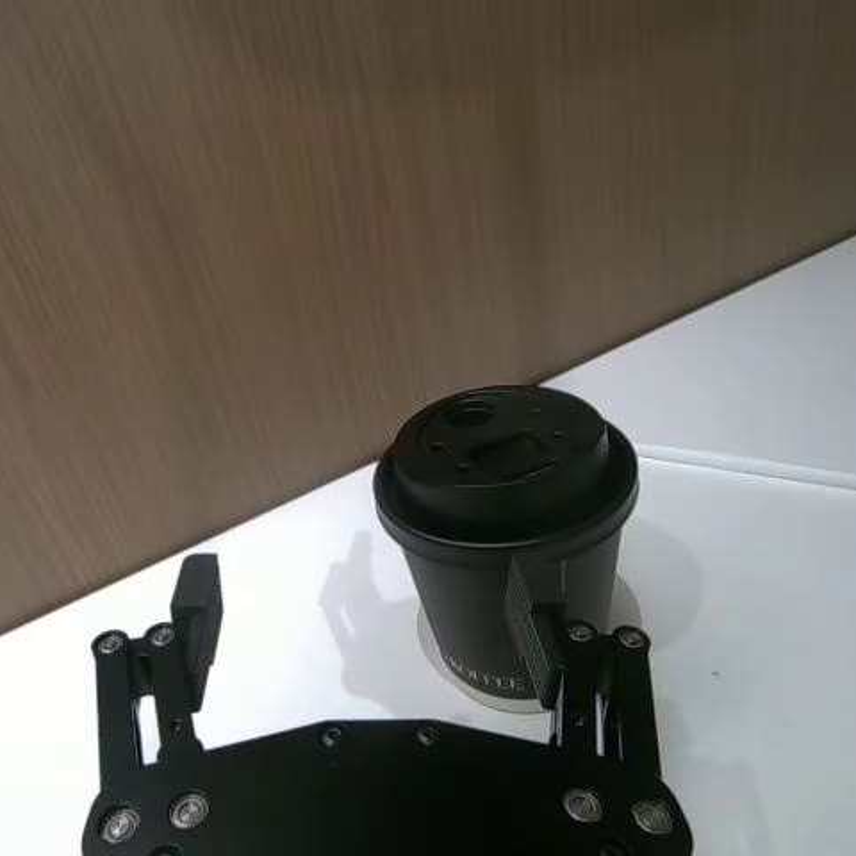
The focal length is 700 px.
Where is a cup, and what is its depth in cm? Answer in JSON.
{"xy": [502, 480], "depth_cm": 21.4}
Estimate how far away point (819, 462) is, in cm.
35.2
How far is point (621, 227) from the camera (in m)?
0.46
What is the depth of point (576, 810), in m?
0.11
